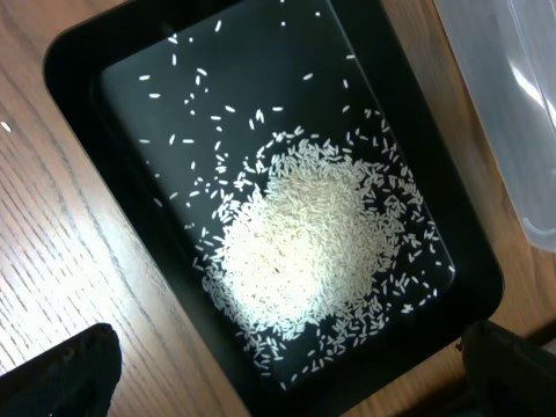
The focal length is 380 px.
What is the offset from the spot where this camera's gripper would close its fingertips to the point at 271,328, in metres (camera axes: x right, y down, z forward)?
(-0.006, 0.049, 0.166)

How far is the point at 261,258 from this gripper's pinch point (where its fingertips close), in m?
0.161

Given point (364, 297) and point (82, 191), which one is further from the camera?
point (364, 297)

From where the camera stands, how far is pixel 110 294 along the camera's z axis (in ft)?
0.809

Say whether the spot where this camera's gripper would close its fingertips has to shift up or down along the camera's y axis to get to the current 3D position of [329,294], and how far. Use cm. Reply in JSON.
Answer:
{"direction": "down", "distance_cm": 2.7}

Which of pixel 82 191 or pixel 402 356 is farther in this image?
pixel 402 356

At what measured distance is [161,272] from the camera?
0.227m

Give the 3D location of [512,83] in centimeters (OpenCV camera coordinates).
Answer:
(14.6, -7.8, 22.8)

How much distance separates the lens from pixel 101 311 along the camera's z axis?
0.810 feet

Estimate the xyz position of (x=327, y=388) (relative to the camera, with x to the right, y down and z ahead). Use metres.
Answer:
(0.035, 0.127, 0.262)

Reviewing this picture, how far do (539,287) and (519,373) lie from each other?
0.928ft

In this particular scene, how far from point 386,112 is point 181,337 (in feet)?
0.683

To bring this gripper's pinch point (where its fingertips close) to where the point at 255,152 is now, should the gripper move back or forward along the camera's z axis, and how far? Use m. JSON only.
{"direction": "forward", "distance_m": 0.153}

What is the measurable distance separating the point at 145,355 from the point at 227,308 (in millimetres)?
63

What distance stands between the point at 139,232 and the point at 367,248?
0.153 m

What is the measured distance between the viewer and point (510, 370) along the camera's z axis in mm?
75

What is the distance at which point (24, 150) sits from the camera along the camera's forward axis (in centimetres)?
23.0

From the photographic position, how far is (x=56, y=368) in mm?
72

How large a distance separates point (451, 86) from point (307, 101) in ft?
0.362

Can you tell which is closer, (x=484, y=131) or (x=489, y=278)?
(x=489, y=278)

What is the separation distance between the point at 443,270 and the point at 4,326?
30.0cm

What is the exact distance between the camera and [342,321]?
10.60 inches

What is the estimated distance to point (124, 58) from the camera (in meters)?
0.229

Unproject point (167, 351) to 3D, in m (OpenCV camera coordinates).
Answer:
(-0.075, 0.097, 0.256)

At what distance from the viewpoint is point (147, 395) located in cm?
25.7
